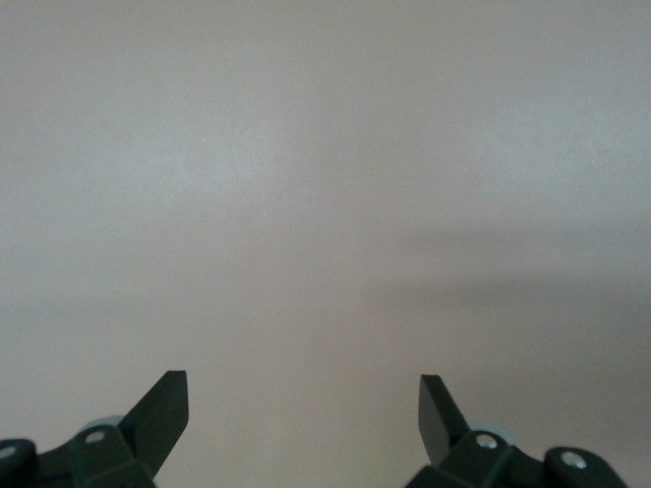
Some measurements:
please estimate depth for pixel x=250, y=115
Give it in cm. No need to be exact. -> 56 centimetres
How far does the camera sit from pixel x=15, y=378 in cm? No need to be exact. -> 62 centimetres
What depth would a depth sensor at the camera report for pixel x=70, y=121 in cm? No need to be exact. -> 57 centimetres
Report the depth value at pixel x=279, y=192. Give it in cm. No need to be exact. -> 57 centimetres
